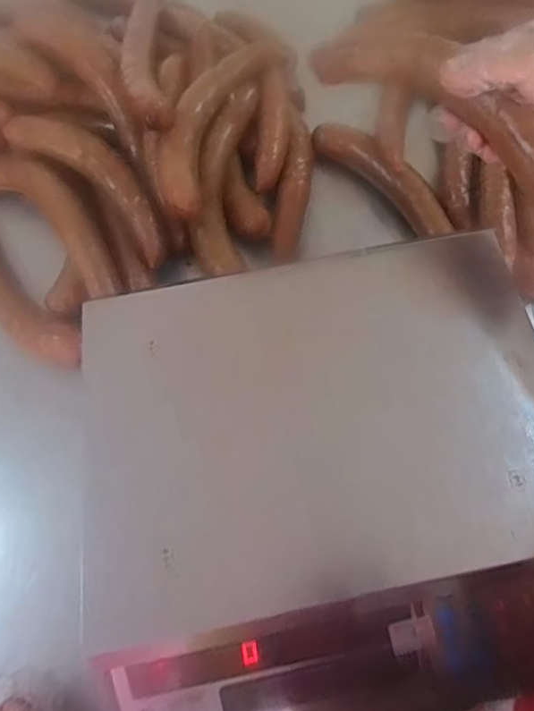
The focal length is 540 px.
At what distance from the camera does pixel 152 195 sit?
595 mm

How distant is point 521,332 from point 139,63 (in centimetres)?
47.8

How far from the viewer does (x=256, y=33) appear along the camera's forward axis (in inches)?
26.52

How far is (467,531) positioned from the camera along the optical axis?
378 mm

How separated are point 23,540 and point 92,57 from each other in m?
0.51

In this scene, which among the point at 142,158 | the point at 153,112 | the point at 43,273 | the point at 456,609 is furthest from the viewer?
the point at 43,273

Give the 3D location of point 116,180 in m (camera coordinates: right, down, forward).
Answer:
(-0.157, -0.186, 0.562)

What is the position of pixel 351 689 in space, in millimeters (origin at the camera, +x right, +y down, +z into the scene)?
(61, 234, 399)

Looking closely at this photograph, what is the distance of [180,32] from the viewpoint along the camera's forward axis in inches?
26.26

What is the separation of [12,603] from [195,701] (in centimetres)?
19.7

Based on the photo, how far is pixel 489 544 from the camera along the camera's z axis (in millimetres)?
363

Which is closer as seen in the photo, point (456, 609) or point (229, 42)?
point (456, 609)

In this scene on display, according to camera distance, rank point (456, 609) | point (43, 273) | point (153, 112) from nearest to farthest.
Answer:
point (456, 609) → point (153, 112) → point (43, 273)

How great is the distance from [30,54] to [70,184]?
176 millimetres

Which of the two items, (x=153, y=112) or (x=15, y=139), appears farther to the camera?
(x=15, y=139)

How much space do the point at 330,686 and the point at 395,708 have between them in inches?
1.88

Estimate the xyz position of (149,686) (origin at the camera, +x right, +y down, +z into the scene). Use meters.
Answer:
(-0.077, 0.221, 0.390)

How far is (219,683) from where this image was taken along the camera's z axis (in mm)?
390

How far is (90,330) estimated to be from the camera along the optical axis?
449 millimetres

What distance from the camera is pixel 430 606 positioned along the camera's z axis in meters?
0.38

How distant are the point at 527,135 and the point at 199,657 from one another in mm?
421

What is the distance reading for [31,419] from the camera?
0.54m
